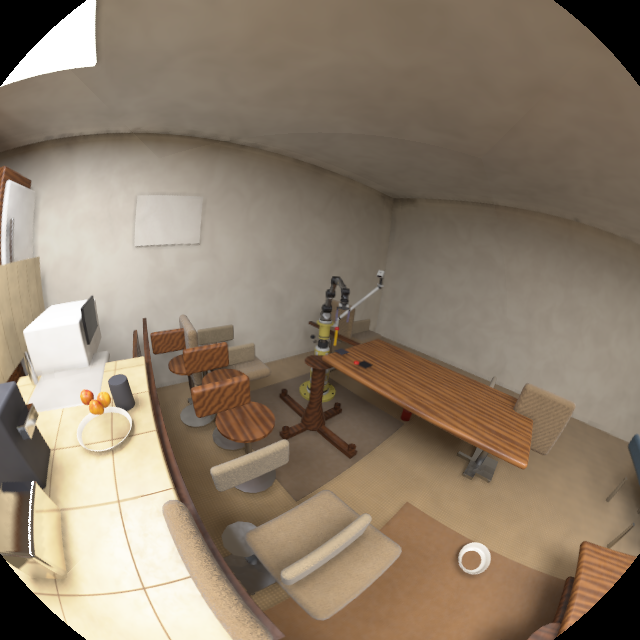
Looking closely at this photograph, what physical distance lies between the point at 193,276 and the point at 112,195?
125.9 cm

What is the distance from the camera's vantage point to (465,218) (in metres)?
3.127

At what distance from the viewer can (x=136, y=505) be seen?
0.378 metres

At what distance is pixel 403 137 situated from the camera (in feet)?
5.341

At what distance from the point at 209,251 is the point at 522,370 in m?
4.595

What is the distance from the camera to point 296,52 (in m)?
0.696

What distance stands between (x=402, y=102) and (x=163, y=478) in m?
2.321

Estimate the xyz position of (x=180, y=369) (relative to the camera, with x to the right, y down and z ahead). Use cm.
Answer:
(-111.7, 39.6, 166.0)

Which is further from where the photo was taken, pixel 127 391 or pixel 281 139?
pixel 281 139

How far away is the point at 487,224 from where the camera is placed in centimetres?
286.9

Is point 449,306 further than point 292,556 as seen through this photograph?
Yes

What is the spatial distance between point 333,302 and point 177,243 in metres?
1.899

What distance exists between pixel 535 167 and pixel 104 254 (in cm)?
410.0

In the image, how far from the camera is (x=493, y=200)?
2550 millimetres

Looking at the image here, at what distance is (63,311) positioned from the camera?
88.4 cm

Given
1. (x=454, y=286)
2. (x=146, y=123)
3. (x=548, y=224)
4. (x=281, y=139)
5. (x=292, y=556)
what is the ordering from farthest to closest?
(x=454, y=286) → (x=548, y=224) → (x=281, y=139) → (x=146, y=123) → (x=292, y=556)

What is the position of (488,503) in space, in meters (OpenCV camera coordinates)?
(1.364, 1.486, 1.175)

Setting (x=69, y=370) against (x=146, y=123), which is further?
(x=146, y=123)

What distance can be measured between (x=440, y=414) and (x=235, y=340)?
2410mm

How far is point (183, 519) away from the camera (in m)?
0.385

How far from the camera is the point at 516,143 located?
3.404 feet

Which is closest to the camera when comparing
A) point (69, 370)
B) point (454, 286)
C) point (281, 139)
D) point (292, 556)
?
point (292, 556)

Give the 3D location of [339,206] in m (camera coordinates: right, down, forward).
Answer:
(0.291, -1.694, 3.282)
